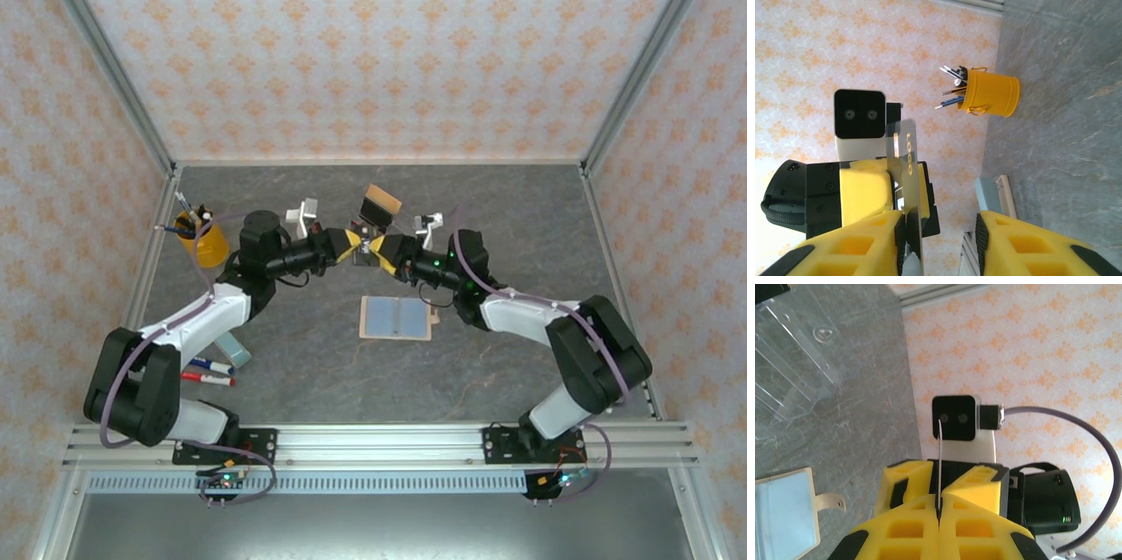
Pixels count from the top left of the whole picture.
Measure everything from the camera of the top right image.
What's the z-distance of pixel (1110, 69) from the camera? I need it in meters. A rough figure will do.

The depth is 0.26 meters.

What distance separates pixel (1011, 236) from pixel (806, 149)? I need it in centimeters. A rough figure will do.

I'd say 69 centimeters.

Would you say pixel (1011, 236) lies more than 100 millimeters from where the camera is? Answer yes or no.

no

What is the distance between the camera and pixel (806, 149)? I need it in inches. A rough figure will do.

I'd say 25 inches.

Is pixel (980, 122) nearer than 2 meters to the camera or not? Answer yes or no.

yes

